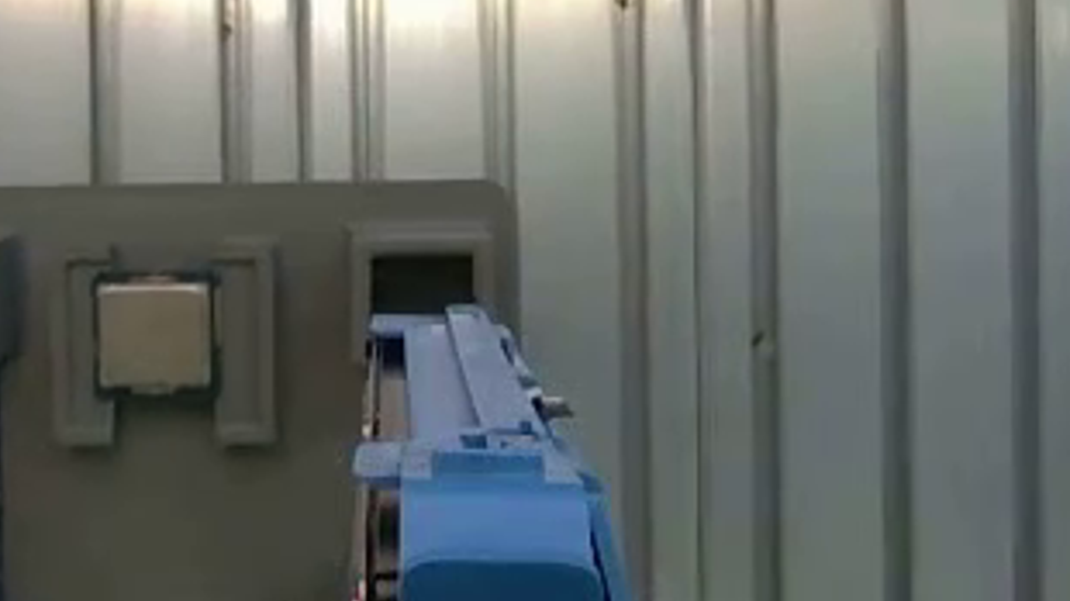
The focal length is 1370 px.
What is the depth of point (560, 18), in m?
0.416
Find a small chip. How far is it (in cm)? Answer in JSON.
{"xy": [153, 333], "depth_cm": 39.5}
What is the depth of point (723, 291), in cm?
41.7
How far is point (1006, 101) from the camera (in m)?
0.414
